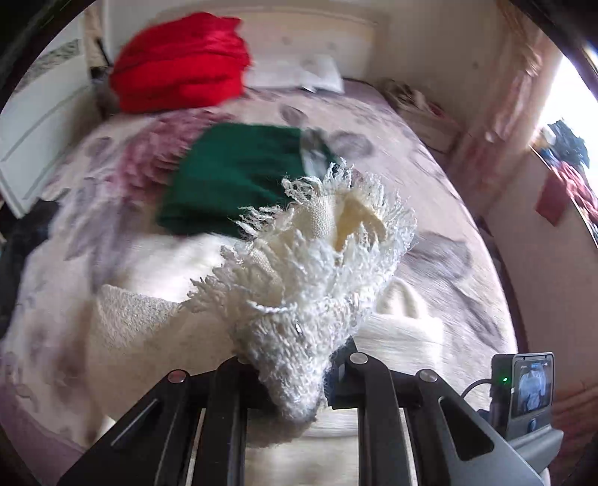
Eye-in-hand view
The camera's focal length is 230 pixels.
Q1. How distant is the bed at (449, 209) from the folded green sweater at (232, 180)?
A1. ~49.5 centimetres

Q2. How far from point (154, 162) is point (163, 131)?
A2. ~17.4 centimetres

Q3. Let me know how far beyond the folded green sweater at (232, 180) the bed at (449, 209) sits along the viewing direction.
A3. ~12.5 centimetres

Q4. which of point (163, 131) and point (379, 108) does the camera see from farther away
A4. Point (379, 108)

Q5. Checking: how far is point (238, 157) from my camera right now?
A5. ~37.9 centimetres

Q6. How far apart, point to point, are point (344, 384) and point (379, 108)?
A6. ~100.6 centimetres

